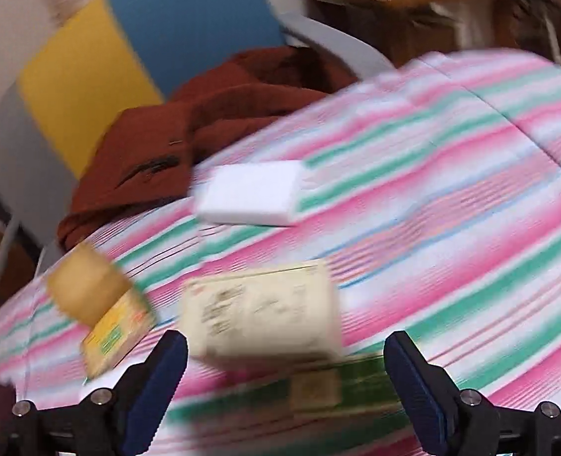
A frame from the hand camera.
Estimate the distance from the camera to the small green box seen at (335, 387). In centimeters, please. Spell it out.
fourteen centimetres
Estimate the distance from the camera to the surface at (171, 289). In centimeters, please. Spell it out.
twenty-six centimetres
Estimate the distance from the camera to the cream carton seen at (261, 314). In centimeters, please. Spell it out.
fifteen centimetres
